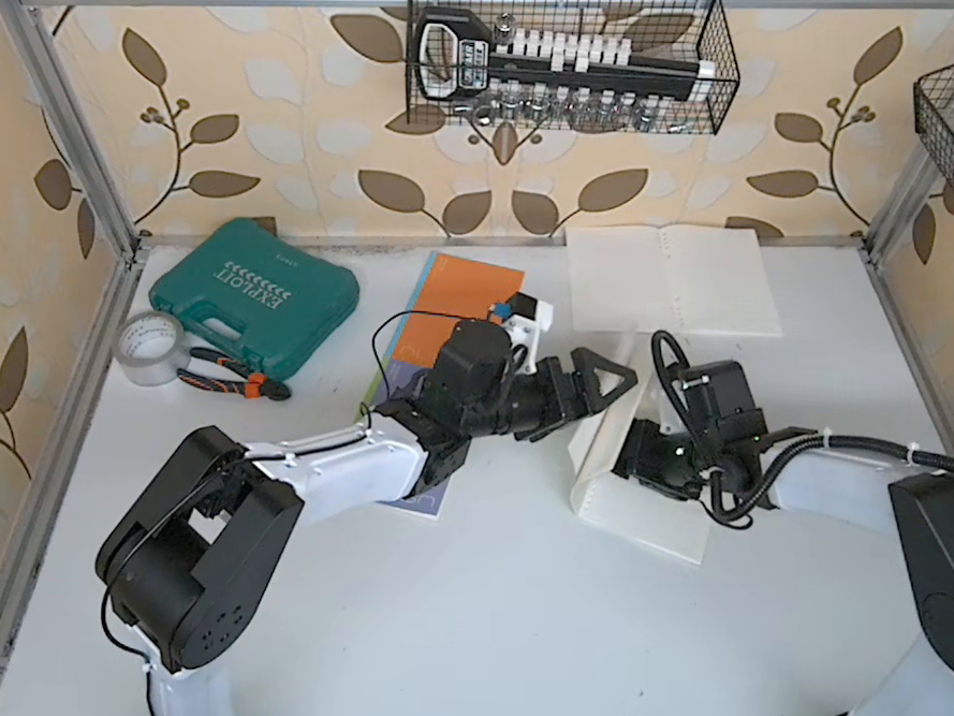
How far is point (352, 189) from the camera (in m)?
1.19
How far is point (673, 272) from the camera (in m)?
1.20
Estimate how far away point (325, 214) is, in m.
1.24
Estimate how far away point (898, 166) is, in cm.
115.9
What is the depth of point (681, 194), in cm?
119.8
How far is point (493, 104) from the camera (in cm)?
90.4
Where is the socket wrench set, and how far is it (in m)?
(500, 75), 0.873 m
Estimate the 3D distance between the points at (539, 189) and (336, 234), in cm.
33.0
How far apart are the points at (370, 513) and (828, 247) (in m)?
0.83
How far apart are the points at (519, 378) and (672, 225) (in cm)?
55.9
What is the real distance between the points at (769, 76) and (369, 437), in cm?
76.0
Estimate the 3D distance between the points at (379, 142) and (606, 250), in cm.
38.5
